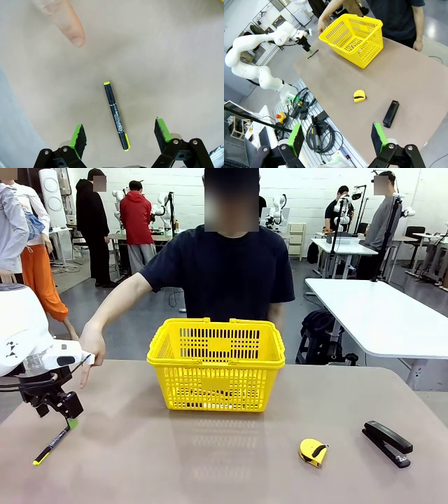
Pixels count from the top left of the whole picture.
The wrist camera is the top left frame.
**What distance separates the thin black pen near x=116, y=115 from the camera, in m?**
0.192 metres.

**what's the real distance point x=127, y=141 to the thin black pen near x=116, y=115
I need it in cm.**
6.1 centimetres.

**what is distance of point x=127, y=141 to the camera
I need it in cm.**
21.3 centimetres.

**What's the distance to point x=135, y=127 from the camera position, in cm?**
20.7 centimetres.

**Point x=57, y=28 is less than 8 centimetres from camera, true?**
No.

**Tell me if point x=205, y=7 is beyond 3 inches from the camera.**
Yes.

